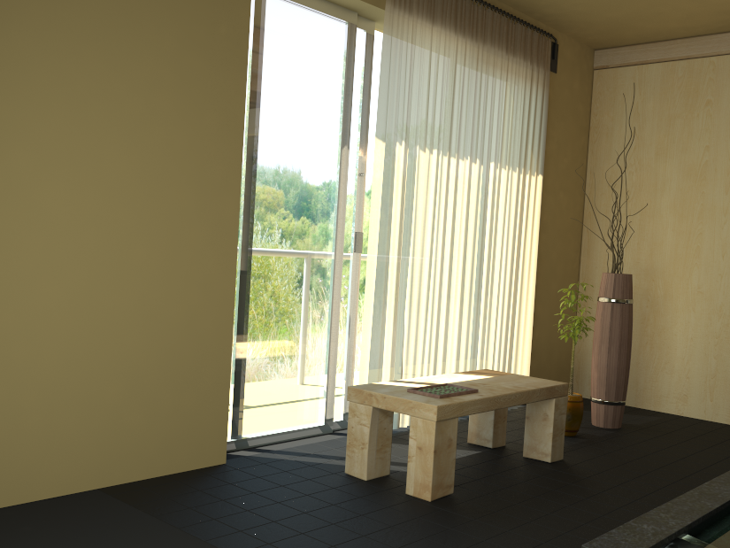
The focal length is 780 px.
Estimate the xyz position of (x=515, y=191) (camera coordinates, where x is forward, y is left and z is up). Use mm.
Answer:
(5228, -1006, 550)

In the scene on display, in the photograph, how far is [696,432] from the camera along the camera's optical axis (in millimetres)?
4916

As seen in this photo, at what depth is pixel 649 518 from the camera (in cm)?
292

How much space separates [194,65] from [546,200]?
3021mm

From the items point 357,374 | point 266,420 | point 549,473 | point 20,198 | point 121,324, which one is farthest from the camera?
point 357,374

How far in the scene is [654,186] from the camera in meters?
5.62

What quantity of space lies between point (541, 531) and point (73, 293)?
2007 mm

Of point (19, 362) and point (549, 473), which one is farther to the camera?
point (549, 473)

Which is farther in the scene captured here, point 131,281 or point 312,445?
point 312,445

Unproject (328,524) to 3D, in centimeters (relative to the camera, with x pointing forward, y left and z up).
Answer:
(290, 13, -93)

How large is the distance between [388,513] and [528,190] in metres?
2.92

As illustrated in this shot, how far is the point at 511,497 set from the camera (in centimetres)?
335

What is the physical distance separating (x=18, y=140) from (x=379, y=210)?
1.91 meters

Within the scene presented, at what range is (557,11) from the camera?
5129 millimetres

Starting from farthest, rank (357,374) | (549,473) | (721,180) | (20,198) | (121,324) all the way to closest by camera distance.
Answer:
(357,374) → (721,180) → (549,473) → (121,324) → (20,198)

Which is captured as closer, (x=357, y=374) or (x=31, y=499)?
(x=31, y=499)

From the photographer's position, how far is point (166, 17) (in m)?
3.26

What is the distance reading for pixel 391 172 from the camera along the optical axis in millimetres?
4294

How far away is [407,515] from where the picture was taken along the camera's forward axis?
9.99ft

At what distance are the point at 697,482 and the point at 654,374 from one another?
1.93 m

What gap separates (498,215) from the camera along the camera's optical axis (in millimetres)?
5069

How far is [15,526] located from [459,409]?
1.74 m

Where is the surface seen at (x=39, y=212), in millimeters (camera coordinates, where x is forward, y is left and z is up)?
(2929, 1201, 225)
